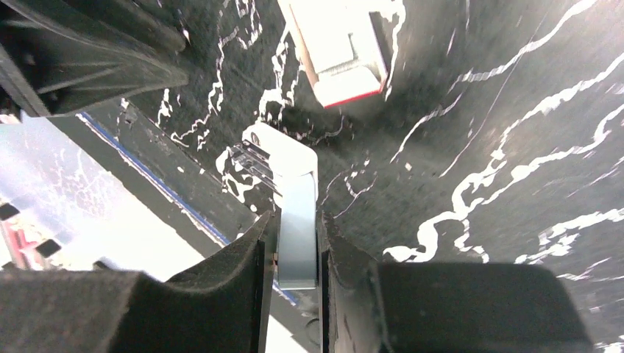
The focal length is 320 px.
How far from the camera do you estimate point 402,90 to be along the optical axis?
169 millimetres

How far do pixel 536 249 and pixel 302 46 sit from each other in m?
0.175

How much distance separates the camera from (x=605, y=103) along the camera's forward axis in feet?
0.441

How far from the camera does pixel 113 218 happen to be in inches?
16.73

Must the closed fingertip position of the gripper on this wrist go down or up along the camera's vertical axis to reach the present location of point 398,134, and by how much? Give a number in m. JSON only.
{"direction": "up", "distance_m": 0.044}

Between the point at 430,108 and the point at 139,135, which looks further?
the point at 139,135

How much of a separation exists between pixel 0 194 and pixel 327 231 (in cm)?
79.2

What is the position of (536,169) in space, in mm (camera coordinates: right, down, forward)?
(114, -5, 160)

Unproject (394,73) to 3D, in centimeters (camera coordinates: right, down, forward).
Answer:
(4.3, -5.5, 16.7)

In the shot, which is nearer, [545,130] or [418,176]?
[545,130]

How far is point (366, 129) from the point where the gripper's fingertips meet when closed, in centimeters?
7.5

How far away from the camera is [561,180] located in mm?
158

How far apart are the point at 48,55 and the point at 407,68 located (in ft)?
0.589

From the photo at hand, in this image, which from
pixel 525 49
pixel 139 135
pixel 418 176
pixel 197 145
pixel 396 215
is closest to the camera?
pixel 525 49

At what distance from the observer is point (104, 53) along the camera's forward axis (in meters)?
0.165

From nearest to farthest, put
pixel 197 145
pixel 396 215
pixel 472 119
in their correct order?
pixel 472 119
pixel 396 215
pixel 197 145

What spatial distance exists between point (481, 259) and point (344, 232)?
0.094 meters

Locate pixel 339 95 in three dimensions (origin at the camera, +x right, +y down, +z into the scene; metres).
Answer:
(0.014, -0.045, 0.170)

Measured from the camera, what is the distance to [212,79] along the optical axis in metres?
0.223

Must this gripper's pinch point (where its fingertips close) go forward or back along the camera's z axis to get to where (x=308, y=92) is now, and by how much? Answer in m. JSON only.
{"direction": "forward", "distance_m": 0.046}

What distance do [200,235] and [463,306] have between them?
34.1 centimetres

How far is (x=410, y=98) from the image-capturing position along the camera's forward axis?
0.170m

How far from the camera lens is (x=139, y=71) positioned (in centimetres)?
18.5

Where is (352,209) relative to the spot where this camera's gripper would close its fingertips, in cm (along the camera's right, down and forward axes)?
(3.6, 0.3, 8.0)

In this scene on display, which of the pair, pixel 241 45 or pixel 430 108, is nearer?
pixel 430 108

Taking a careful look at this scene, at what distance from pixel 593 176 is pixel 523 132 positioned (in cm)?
3.8

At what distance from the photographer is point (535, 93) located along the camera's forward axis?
14.4cm
